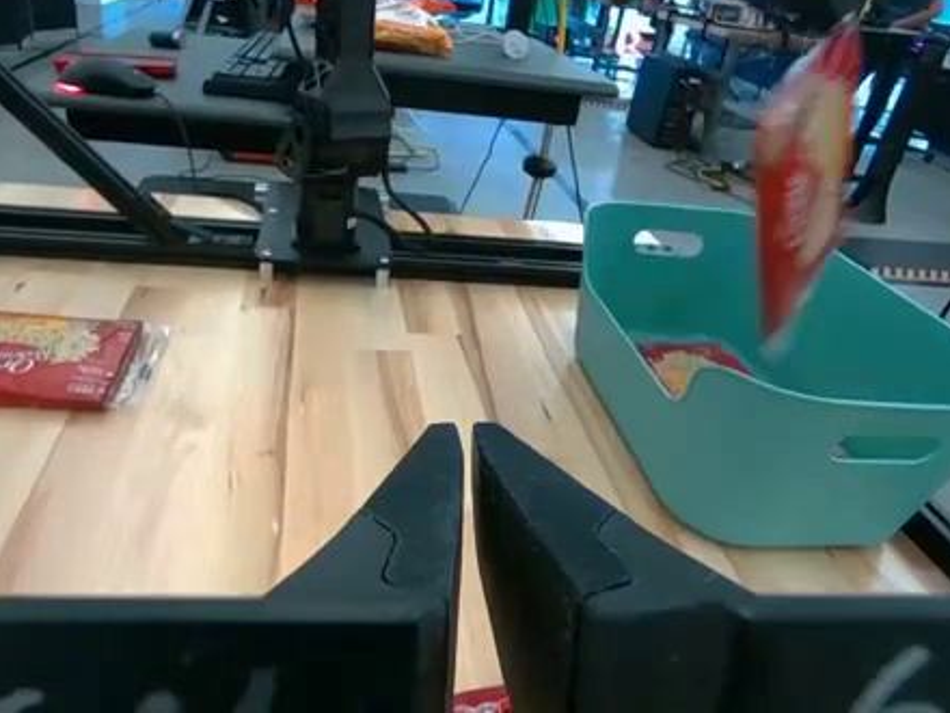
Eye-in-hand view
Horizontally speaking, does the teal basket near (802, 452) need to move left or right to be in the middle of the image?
Left
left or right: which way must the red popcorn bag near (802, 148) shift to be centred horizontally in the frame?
Left
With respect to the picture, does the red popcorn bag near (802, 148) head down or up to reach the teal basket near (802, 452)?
Down
